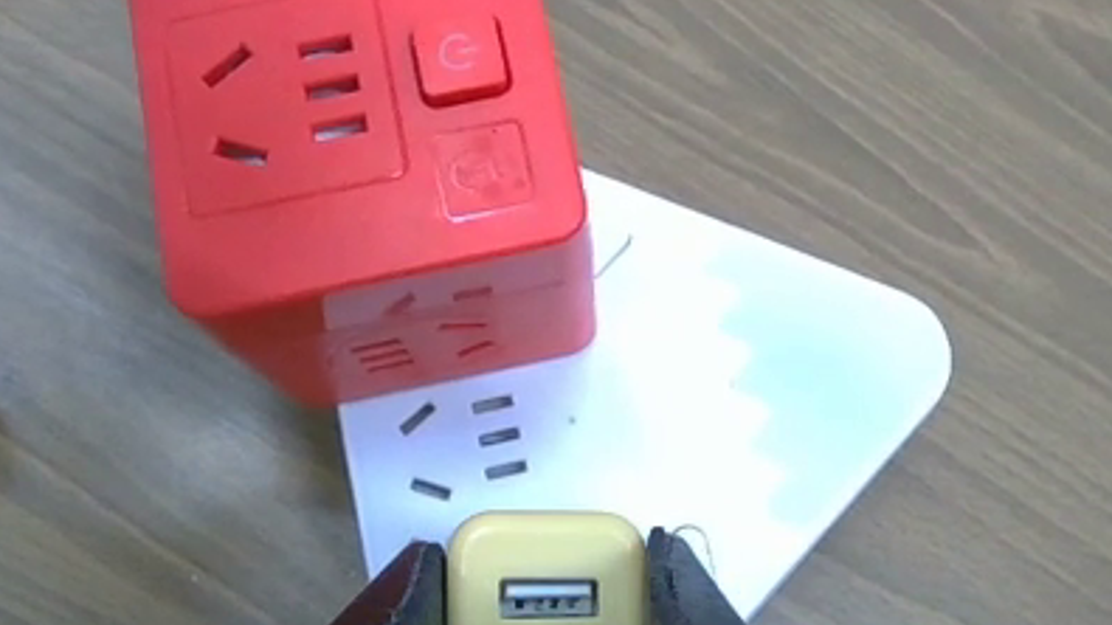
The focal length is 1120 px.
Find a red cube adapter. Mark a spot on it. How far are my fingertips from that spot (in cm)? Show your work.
Where the fingertips would meet: at (549, 565), depth: about 14.9 cm
Red cube adapter: at (373, 215), depth: about 15.3 cm
Ahead = object depth - fingertip depth = 15.3 - 14.9 = 0.4 cm
Right of the fingertips: about -2.4 cm
Down from the fingertips: about -4.7 cm
Total distance = sqrt(ahead^2 + right^2 + down^2) = sqrt(0.4^2 + (-2.4)^2 + (-4.7)^2) = 5.3 cm
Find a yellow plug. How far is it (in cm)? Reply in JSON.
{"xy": [541, 584], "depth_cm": 14.0}
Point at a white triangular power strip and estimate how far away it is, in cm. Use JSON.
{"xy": [755, 378], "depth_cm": 20.9}
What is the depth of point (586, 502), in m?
0.205
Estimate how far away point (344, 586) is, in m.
0.228
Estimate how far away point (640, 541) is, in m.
0.143
